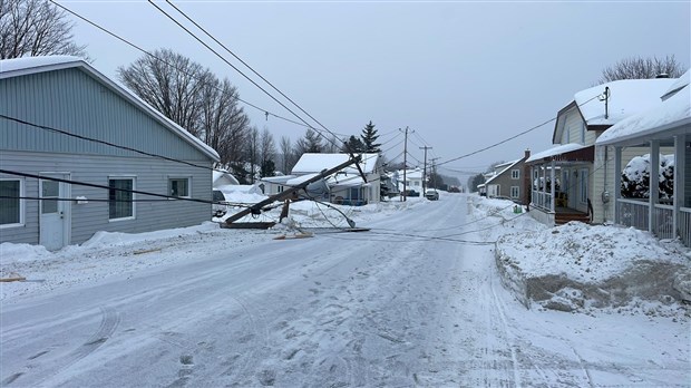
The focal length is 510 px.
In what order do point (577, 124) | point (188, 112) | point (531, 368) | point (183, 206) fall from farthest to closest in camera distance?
point (188, 112), point (577, 124), point (183, 206), point (531, 368)

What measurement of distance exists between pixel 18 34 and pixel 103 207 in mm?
31493

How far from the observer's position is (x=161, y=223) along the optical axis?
19422 millimetres

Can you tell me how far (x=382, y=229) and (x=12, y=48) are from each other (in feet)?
115

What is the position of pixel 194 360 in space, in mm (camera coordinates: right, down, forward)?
(-1580, 1743, 5301)

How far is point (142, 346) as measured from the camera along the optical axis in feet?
18.9

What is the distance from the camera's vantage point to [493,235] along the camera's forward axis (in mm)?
19953

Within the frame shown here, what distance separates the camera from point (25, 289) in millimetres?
8961

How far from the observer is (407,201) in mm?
64938

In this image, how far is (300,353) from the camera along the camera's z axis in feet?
18.3

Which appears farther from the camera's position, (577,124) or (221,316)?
(577,124)

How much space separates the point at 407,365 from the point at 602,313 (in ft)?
11.7

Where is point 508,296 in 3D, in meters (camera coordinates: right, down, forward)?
(2.78, 1.74, 8.63)

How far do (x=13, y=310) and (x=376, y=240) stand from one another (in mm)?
11756

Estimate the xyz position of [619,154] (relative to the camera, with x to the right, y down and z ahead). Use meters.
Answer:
(6.96, -1.01, 12.89)

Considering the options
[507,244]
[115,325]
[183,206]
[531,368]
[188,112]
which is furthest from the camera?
[188,112]

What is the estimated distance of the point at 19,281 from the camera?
9633mm

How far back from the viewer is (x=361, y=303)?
26.1 ft

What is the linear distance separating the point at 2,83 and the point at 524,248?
44.2 feet

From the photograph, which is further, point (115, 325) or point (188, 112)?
point (188, 112)

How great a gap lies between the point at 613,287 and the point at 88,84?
15.7 meters

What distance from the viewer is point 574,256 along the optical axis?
842 centimetres

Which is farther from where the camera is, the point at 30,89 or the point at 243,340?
the point at 30,89
